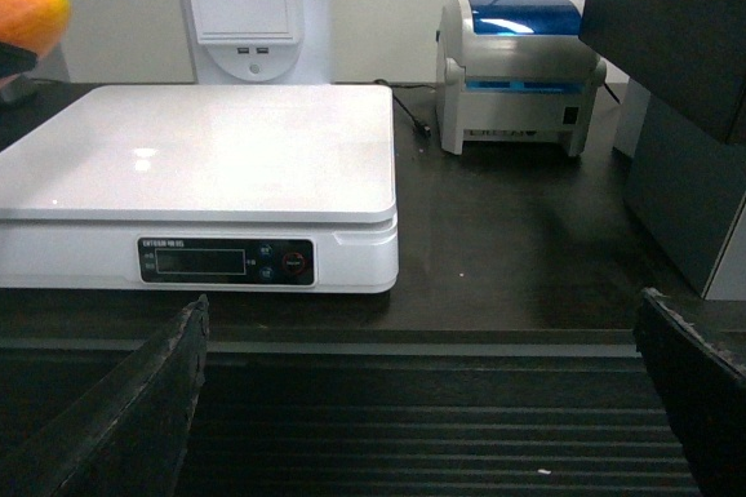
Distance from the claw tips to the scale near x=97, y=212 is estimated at 34.4 centimeters.
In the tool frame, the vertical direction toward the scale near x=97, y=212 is down.
